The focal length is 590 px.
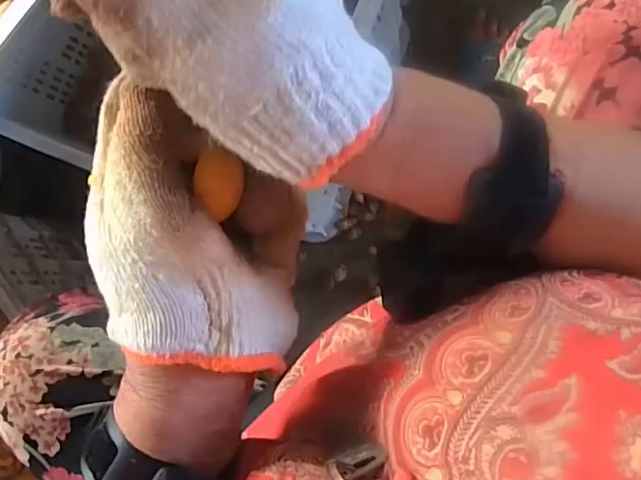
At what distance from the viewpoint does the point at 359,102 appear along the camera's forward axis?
0.17 meters

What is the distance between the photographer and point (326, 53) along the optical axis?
0.17 m

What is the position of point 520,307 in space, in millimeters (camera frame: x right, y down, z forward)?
(71, 25, 202)

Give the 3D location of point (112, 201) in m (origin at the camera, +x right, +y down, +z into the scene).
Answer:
(-0.074, -0.013, 0.202)

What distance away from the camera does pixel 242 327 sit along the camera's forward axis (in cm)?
21.3

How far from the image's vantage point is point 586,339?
17.6 cm

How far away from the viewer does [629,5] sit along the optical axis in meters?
0.30

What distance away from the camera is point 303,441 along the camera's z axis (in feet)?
0.79

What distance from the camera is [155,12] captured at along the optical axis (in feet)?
0.46

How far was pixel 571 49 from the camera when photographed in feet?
1.08

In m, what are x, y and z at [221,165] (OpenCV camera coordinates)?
(-0.037, -0.028, 0.219)

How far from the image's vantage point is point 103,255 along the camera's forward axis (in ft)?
0.67
